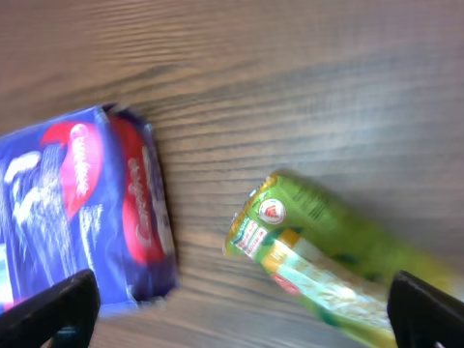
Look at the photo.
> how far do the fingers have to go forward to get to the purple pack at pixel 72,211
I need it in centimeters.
~8.4 centimeters
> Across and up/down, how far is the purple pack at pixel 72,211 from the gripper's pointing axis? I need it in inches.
Left 3.9 inches / down 1.0 inches
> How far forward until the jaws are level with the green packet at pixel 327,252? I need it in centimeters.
~5.7 centimeters
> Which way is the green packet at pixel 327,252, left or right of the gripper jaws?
Right
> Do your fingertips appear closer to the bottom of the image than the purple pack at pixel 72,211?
Yes
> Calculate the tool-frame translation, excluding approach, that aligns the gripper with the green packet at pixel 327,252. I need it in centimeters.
Right 4.3 centimeters / down 3.3 centimeters
